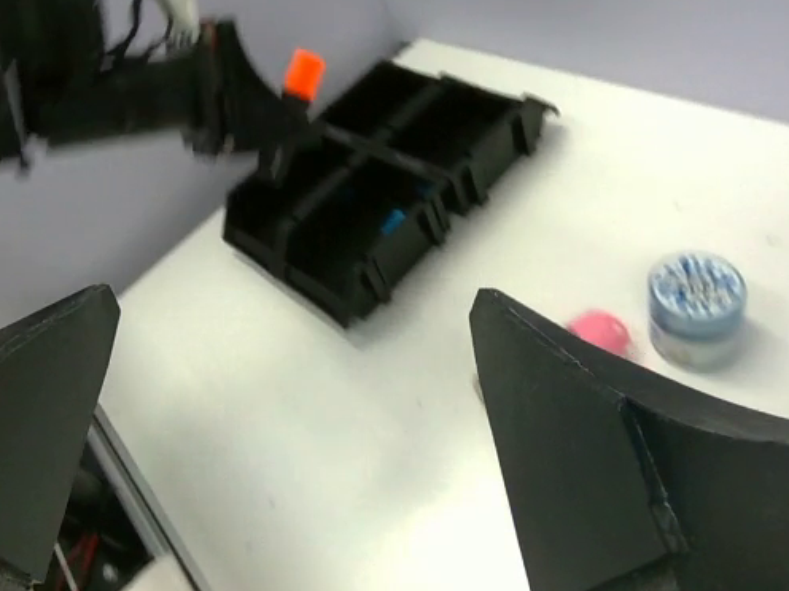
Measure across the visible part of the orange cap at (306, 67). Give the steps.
Physical size ≈ 3.7 cm
Endpoints: (296, 95), (312, 52)
Size in the image = √((312 - 296)² + (95 - 52)²) = 46 px
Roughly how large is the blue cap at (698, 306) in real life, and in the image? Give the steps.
Physical size ≈ 6.7 cm
Endpoints: (698, 253), (698, 339)
Size in the image = 339 - 253 = 86 px
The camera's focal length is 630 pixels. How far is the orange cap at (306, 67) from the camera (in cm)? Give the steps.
Distance = focal length · physical size / size in the image = 630 · 3.7 / 46 = 50.7 cm
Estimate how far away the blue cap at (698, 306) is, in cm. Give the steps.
Distance = focal length · physical size / size in the image = 630 · 6.7 / 86 = 49.1 cm
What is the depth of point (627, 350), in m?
0.521
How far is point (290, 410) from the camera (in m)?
0.617
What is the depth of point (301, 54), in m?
0.492
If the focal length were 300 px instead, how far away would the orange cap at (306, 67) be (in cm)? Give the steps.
Distance = focal length · physical size / size in the image = 300 · 3.7 / 46 = 24.1 cm
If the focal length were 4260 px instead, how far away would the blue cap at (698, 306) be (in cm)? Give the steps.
Distance = focal length · physical size / size in the image = 4260 · 6.7 / 86 = 331.9 cm
